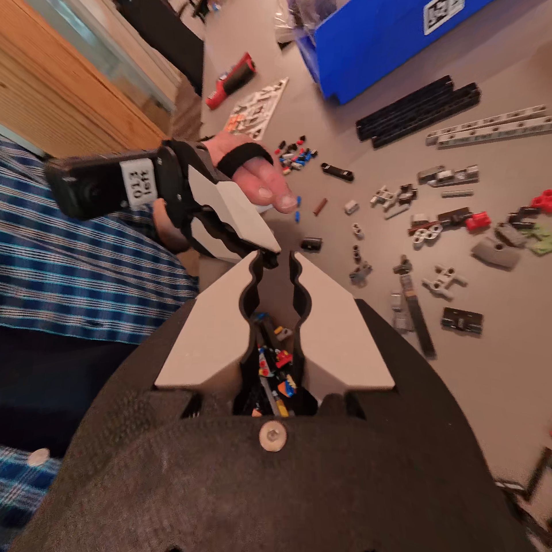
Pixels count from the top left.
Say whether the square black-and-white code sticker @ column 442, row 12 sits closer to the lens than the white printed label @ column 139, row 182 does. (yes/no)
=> no
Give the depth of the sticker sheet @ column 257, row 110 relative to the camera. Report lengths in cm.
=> about 49.2 cm
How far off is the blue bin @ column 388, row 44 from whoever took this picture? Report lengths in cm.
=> about 29.1 cm
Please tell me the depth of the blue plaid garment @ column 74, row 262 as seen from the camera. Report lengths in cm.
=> about 25.1 cm
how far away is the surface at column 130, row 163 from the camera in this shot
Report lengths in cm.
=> about 19.9 cm
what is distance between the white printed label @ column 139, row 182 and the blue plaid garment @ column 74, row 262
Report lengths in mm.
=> about 123 mm
